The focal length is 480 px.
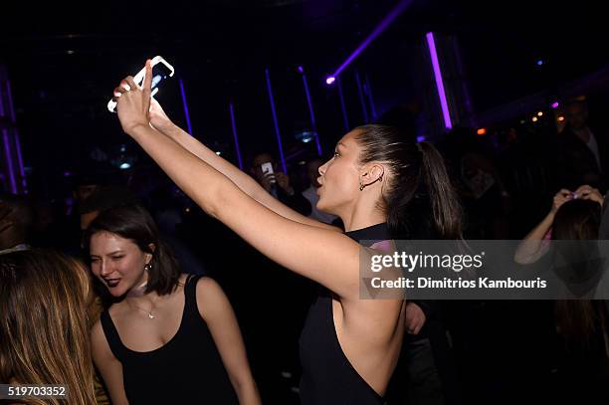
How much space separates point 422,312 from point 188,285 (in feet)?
3.36

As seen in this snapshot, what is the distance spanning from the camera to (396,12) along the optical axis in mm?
6000

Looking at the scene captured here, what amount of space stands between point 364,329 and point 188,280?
94cm

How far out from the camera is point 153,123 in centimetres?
155

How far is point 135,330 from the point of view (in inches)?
71.2

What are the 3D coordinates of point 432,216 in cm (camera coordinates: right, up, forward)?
(64, -7, 239)

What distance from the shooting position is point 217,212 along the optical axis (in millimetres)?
1110

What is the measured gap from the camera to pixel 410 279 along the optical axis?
88.6 inches

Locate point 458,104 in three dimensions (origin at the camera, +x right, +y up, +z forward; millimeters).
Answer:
(2141, 1358, 6641)

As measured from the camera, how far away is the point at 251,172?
455 cm

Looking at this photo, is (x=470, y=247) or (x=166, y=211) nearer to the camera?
(x=470, y=247)

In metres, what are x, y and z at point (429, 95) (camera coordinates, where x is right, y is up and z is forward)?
(1.82, 1.56, 6.94)

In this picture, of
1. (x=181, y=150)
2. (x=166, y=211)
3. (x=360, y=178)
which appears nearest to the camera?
(x=181, y=150)

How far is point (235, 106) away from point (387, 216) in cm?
633

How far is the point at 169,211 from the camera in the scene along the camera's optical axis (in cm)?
371

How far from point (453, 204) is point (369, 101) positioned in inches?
275

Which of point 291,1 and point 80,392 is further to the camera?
point 291,1

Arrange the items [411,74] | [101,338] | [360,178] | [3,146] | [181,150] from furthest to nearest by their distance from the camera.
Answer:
[411,74] → [3,146] → [101,338] → [360,178] → [181,150]

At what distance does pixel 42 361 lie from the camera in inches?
44.1

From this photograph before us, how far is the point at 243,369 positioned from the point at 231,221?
0.90 meters

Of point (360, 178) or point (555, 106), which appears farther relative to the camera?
point (555, 106)

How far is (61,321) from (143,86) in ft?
2.05

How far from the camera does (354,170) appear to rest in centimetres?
145
